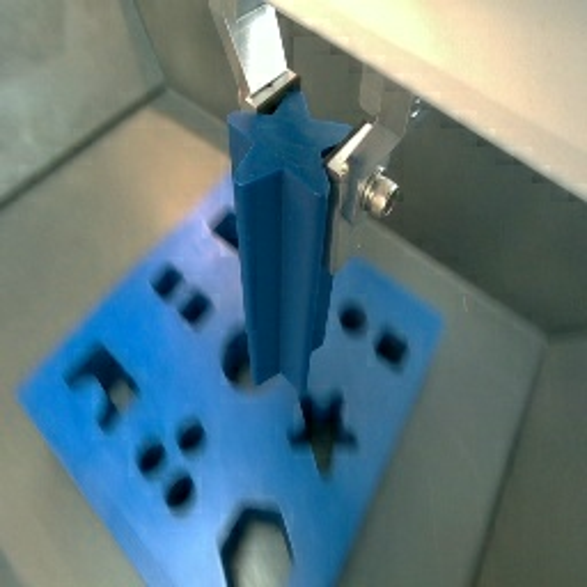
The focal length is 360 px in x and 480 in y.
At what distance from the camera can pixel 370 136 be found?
10.5cm

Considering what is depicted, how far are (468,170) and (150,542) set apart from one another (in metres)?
0.321

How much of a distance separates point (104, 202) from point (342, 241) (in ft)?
1.240

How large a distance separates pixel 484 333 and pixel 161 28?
1.598 feet

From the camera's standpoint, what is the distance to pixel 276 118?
0.120 m

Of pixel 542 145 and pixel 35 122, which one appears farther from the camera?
pixel 35 122

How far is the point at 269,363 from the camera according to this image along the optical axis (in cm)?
17.2

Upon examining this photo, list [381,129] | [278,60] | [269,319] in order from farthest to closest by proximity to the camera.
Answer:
1. [269,319]
2. [278,60]
3. [381,129]

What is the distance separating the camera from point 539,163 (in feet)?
0.208

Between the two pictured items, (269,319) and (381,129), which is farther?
(269,319)

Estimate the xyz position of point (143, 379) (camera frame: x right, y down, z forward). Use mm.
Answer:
(-103, 47, 256)

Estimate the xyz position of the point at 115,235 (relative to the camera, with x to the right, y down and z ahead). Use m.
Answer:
(-0.188, -0.048, 0.391)

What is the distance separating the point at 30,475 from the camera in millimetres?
275

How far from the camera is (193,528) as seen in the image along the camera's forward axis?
8.35 inches

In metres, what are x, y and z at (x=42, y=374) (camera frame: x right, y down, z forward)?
(-0.178, 0.045, 0.258)

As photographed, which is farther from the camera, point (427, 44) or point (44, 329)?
point (44, 329)

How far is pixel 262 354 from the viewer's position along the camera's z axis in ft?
0.544

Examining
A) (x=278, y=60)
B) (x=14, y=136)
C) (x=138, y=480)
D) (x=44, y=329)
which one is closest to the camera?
(x=278, y=60)

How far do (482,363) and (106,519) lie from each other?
0.308 metres

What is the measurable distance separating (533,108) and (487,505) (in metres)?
0.270

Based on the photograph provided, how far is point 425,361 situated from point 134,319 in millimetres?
224

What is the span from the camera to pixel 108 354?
0.271 metres

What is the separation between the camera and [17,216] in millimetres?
405
